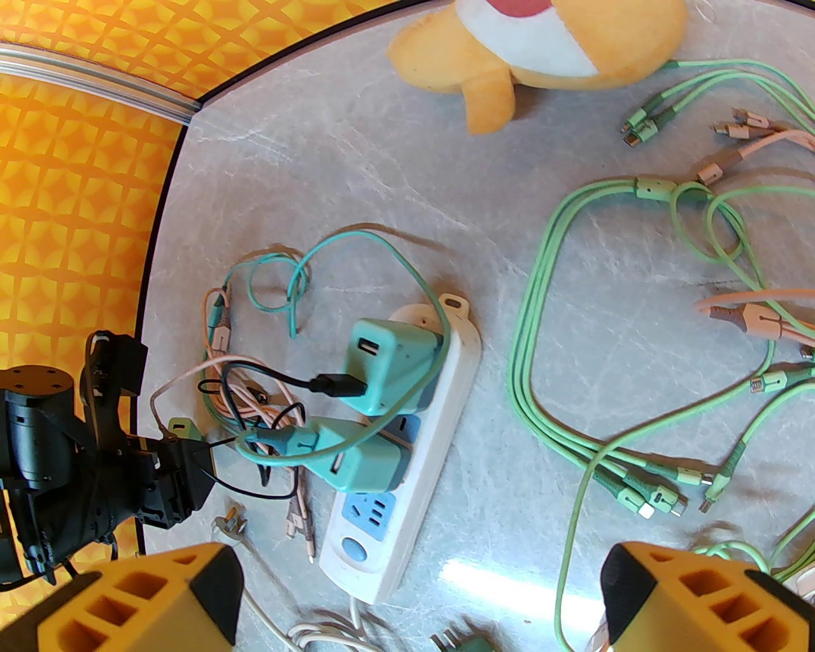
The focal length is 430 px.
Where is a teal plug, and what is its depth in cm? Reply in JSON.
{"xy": [389, 356], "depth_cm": 18.1}
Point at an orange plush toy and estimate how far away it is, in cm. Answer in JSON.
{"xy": [476, 48], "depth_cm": 18.4}
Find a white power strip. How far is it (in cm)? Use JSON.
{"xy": [372, 533], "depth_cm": 23.7}
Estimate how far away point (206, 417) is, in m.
0.390
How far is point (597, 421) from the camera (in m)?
0.202
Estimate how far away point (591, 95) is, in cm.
20.8
